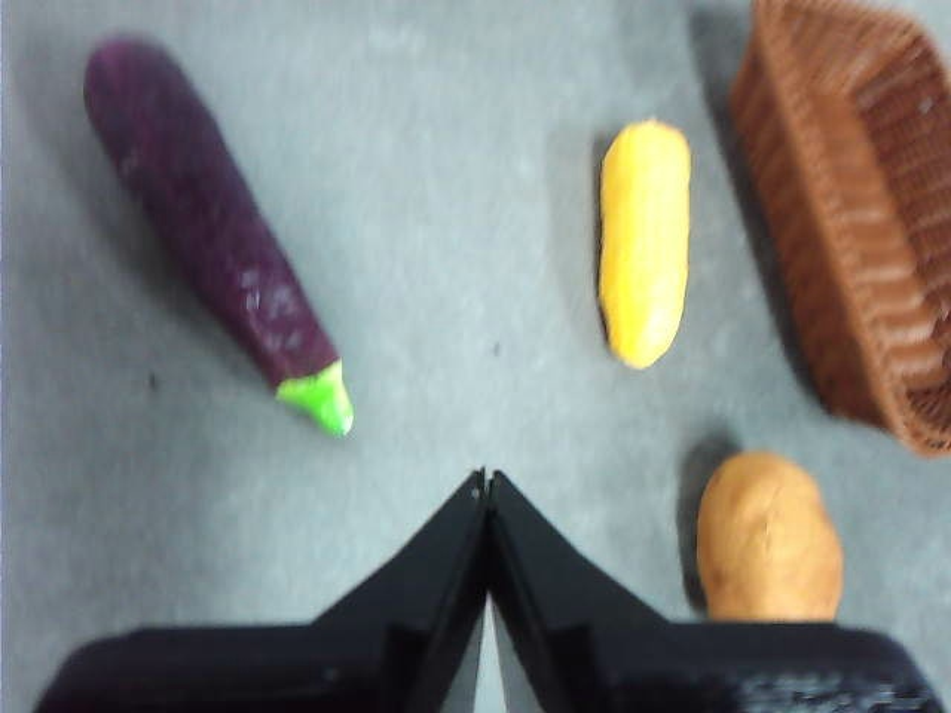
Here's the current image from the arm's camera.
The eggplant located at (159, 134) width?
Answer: ~3 centimeters
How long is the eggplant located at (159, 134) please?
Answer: ~15 centimeters
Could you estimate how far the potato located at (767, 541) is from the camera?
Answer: ~29 centimeters
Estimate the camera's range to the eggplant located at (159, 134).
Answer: ~24 centimeters
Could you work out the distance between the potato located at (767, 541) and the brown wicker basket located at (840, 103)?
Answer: ~34 centimeters
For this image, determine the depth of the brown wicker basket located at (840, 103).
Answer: ~47 centimeters
